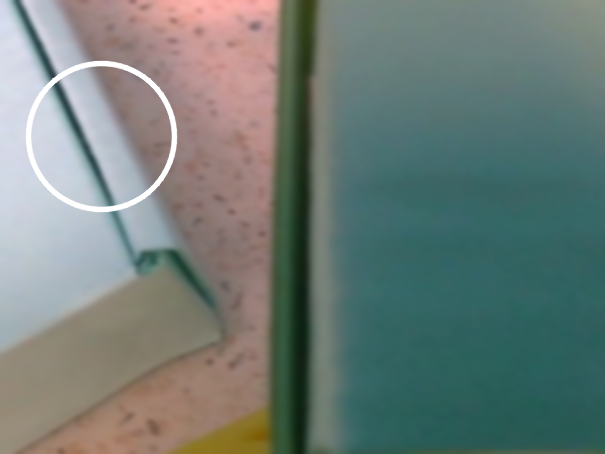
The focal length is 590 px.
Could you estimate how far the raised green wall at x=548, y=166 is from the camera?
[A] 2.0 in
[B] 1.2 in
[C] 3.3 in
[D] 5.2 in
A
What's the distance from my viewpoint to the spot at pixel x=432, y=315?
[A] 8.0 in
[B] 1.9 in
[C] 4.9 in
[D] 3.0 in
B
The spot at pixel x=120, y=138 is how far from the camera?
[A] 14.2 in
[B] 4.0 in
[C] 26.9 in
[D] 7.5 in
B
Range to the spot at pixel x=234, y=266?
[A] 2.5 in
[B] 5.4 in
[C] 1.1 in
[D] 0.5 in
B
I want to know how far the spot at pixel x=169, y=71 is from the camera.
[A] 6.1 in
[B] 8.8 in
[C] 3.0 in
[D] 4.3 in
A
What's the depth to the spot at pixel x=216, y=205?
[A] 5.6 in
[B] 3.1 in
A
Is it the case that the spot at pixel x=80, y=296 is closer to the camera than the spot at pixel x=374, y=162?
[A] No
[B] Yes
A
